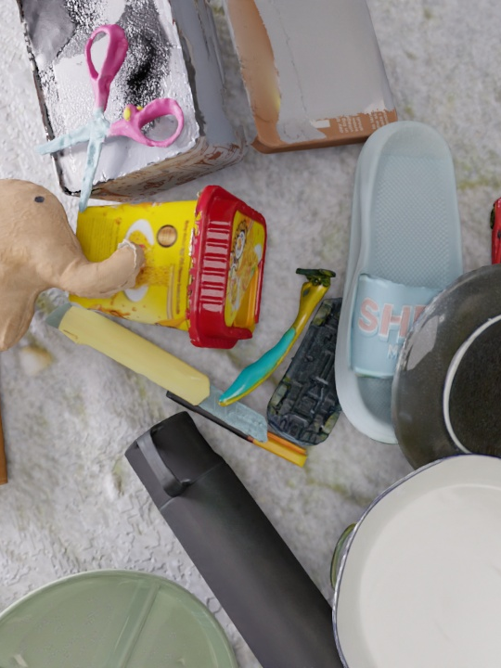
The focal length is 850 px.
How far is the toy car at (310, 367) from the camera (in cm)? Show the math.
Edge pixels: (340, 298), (273, 432)
Real size across the line of sight ≈ 11.8 cm
Size in the image = √((340 - 273)² + (432 - 298)²) = 150 px
Depth = focal length · real size / size in the image = 850 · 11.8 / 150 = 66.9 cm
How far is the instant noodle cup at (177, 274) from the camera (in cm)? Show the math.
Edge pixels: (71, 294), (262, 294)
Real size across the line of sight ≈ 14.4 cm
Size in the image = 262 - 71 = 191 px
Depth = focal length · real size / size in the image = 850 · 14.4 / 191 = 64.1 cm
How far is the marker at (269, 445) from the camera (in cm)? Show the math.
Edge pixels: (165, 392), (306, 461)
Real size across the line of sight ≈ 12.5 cm
Size in the image = √((306 - 165)² + (461 - 392)²) = 157 px
Depth = focal length · real size / size in the image = 850 · 12.5 / 157 = 67.7 cm
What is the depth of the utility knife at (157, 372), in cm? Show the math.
Edge pixels: (52, 309), (266, 427)
Real size across the line of sight ≈ 19.2 cm
Size in the image = √((266 - 52)² + (427 - 309)²) = 244 px
Depth = focal length · real size / size in the image = 850 · 19.2 / 244 = 66.9 cm
